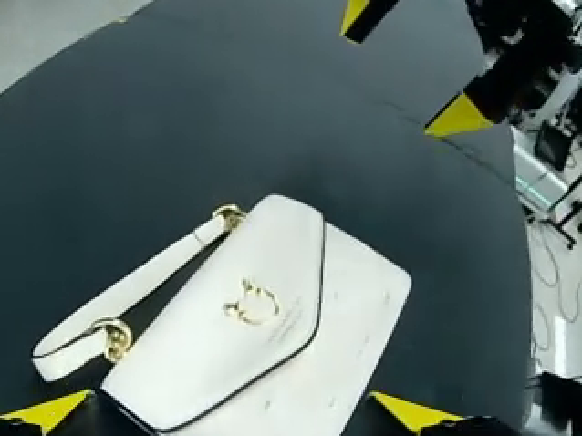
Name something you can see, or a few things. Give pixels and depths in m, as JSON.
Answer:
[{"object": "gold clasp", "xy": [243, 303], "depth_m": 0.240}, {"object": "bag", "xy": [267, 345], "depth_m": 0.226}]

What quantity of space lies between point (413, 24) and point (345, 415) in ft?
3.223

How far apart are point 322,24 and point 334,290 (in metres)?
0.606

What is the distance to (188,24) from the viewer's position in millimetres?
557

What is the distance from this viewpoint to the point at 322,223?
29.8cm

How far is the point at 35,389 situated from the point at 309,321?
0.651 ft

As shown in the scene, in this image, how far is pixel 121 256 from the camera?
0.950 ft

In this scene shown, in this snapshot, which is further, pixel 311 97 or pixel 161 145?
pixel 311 97

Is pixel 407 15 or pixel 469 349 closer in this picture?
pixel 469 349

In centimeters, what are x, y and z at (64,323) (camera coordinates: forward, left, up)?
(21.9, 15.0, -6.9)

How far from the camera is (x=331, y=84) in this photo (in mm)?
545

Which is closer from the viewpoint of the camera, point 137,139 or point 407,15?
point 137,139

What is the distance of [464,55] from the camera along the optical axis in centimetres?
89.1

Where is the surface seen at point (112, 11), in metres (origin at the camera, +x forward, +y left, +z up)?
(2.132, 1.117, 1.434)

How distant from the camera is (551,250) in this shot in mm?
1924

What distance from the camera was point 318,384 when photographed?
22.2cm

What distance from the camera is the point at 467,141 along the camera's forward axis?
0.584m

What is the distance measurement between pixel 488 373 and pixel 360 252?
200 millimetres
